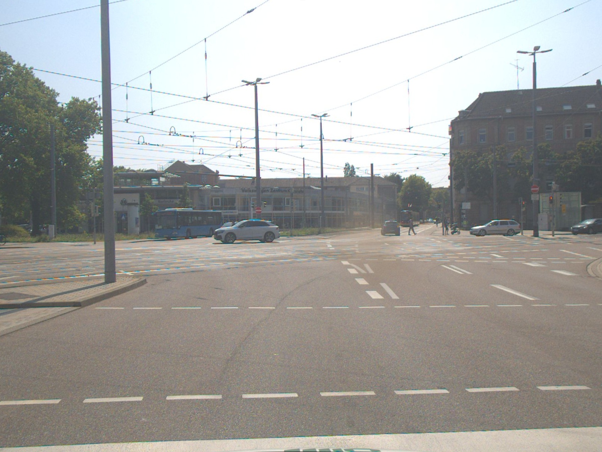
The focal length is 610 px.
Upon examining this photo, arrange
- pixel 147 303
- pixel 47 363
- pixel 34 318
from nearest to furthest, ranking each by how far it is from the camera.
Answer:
1. pixel 47 363
2. pixel 34 318
3. pixel 147 303

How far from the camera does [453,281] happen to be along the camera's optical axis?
1634 centimetres

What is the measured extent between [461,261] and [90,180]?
6464 centimetres

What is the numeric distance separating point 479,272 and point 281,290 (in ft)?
25.6

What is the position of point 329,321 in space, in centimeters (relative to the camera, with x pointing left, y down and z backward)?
(-45, 146, -980)

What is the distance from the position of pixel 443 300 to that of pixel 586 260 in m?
13.7

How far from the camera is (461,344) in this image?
790 centimetres

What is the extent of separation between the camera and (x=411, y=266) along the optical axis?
20.8m

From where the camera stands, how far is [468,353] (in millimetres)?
7216

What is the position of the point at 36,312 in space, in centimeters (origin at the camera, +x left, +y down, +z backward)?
(448, 139, -1031)

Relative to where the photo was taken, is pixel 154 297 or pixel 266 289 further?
pixel 266 289

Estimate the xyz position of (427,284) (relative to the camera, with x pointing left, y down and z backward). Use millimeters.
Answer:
(-3251, 1430, -15668)

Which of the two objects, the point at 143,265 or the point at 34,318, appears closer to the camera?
the point at 34,318

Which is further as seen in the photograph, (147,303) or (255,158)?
(255,158)

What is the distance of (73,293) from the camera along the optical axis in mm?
11992

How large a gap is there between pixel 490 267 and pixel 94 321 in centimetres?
1451

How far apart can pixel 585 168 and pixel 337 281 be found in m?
70.5

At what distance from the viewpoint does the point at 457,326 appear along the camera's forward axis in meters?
9.14

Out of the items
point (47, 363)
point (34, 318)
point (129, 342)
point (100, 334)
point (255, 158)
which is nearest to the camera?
point (47, 363)

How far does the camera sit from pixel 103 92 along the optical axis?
46.7 feet

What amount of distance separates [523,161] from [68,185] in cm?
5726

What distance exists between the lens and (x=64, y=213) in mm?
77328

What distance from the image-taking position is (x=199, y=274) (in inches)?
708
